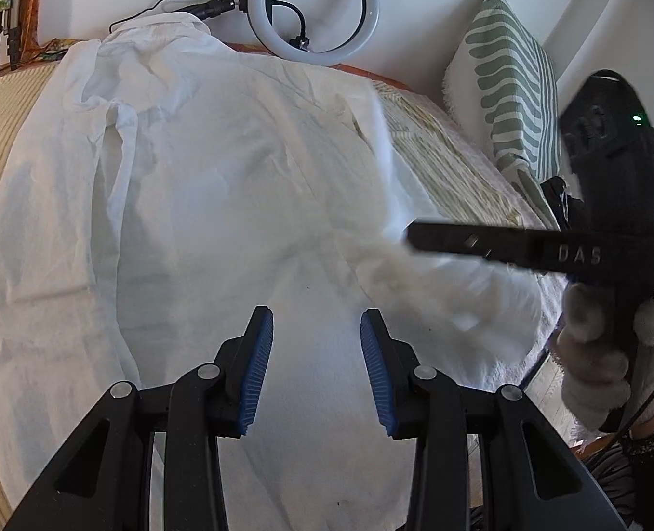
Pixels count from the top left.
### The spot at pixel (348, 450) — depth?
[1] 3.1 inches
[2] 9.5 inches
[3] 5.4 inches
3

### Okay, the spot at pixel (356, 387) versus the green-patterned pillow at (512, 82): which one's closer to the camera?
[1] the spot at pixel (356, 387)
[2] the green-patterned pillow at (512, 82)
1

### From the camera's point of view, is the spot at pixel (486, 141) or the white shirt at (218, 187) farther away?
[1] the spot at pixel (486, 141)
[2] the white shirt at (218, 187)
1

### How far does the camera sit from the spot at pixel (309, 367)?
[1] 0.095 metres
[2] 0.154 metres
2

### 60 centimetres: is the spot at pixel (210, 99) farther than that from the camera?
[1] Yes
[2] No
2

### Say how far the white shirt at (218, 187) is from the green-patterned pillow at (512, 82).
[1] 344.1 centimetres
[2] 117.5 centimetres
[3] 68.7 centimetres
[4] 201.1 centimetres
3

